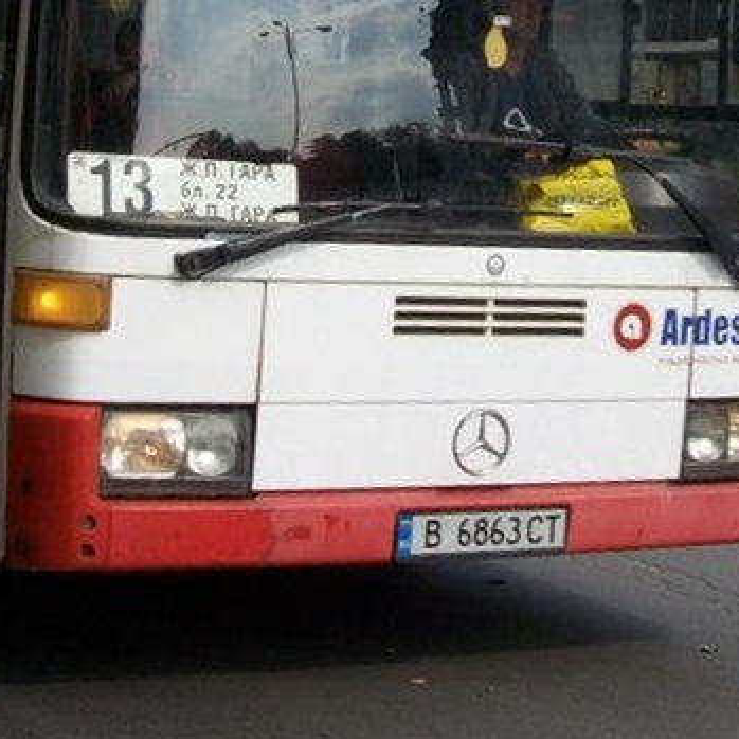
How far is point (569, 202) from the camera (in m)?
6.86
